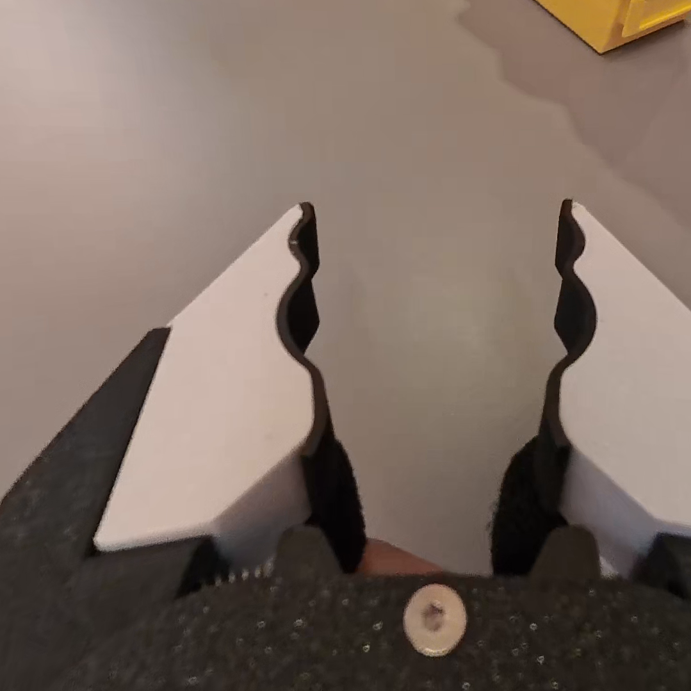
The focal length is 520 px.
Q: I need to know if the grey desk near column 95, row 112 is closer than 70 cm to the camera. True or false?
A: True.
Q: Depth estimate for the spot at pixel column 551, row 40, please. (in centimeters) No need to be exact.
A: 30
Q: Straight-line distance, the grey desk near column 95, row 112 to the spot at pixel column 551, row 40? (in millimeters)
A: 296
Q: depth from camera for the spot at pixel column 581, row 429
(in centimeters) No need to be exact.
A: 7
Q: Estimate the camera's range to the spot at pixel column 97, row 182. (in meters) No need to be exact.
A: 0.31
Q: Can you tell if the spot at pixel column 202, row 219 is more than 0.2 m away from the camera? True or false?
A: True.
